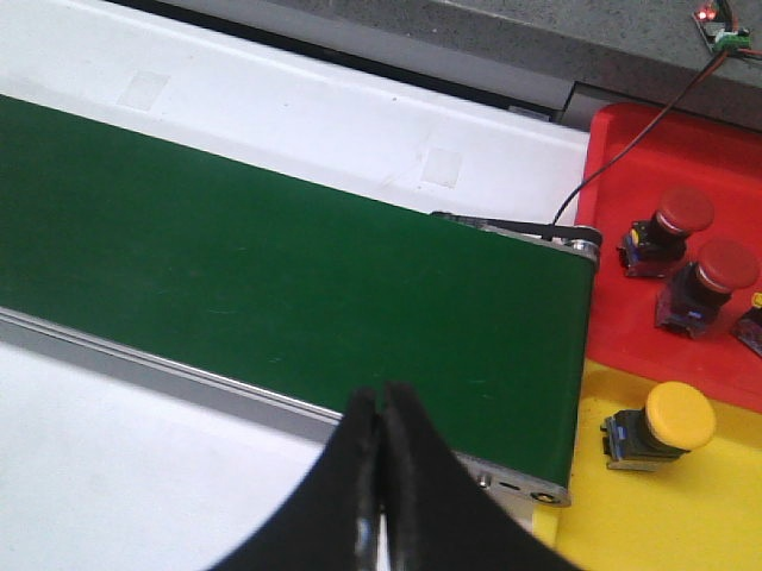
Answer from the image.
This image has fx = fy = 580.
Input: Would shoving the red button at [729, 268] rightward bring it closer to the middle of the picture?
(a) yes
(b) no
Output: (b)
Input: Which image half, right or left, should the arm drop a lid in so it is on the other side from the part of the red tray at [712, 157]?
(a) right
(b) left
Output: (b)
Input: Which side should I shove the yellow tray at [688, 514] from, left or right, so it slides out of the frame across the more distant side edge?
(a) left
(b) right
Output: (b)
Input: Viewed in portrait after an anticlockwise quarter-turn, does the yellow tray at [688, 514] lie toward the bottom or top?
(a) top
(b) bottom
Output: (a)
